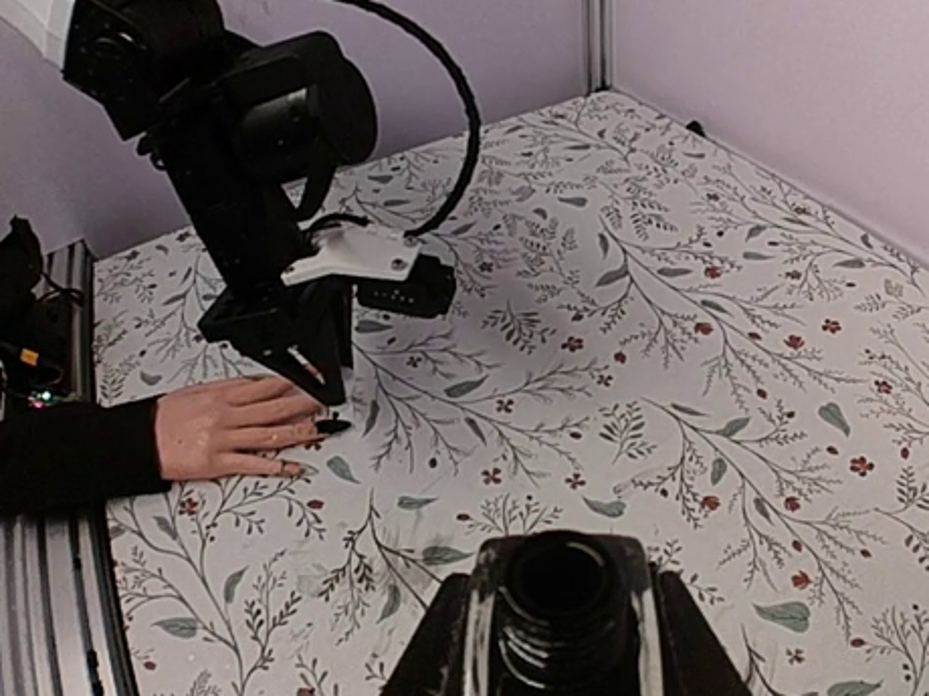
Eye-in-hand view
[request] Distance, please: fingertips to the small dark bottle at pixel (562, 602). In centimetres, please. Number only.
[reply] 1.9
